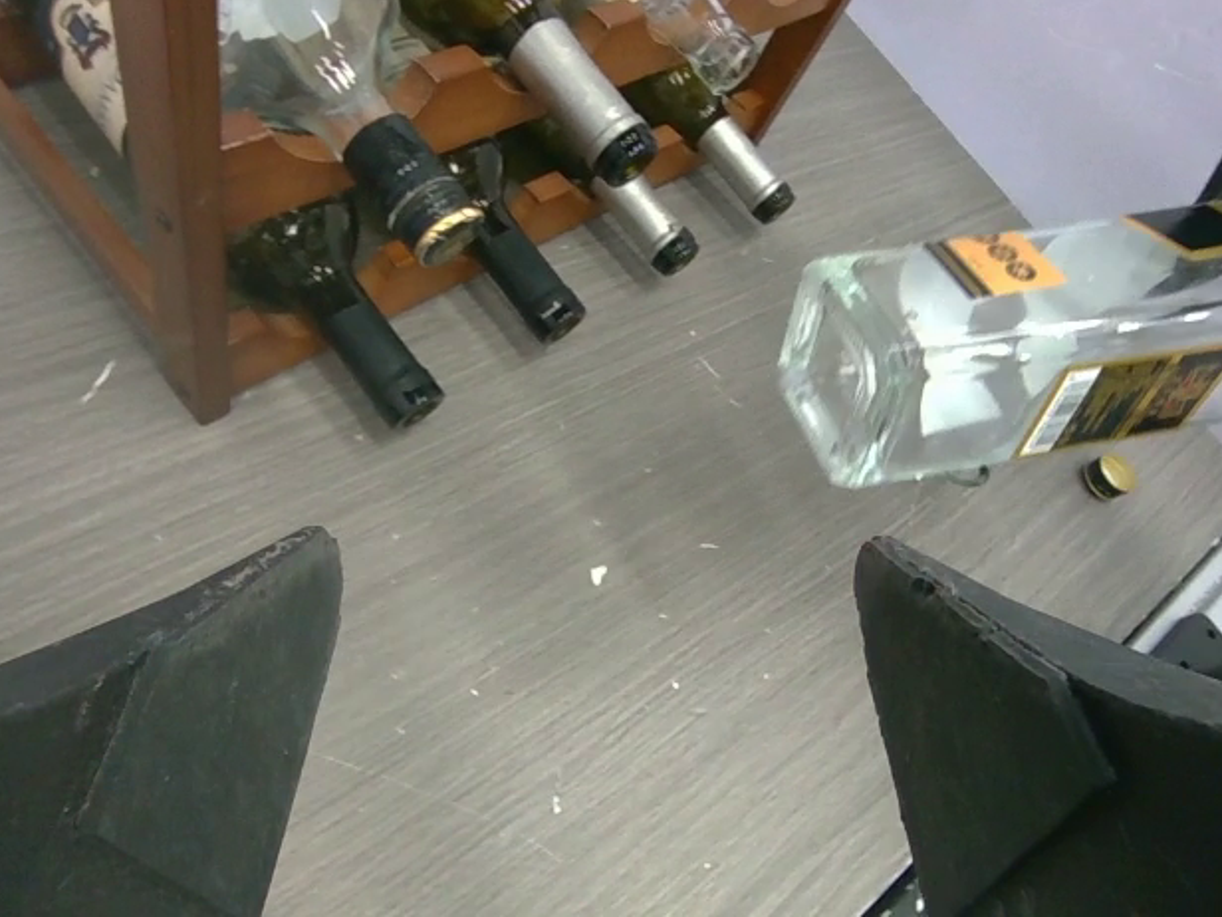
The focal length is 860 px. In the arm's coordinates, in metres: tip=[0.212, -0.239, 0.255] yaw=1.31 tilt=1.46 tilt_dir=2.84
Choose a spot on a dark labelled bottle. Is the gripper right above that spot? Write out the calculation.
Dark labelled bottle: at (479, 4)
Going straight down, the gripper lands at: (394, 802)
Offset right in the picture ~ -0.028 m (measured in the arm's xy plane; from this camera angle, the point appears right of the landing spot)
Offset up in the picture ~ 0.275 m
Picture right, in the arm's axes = (cos(yaw), sin(yaw)) = (cos(1.31), sin(1.31)) = (0.258, 0.966)
Picture up, in the arm's axes = (-sin(yaw), cos(yaw)) = (-0.966, 0.258)
Move = offset right * picture right + offset up * picture up = -0.028 * (0.258, 0.966) + 0.275 * (-0.966, 0.258) = (-0.273, 0.044) m
New position = tip + move = (0.212, -0.239) + (-0.273, 0.044) = (-0.061, -0.195) m
Distance to move = sqrt((-0.273)**2 + 0.044**2) = 0.277 m
Lined up (within 0.02 m)? 0.277 >= 0.02, so no
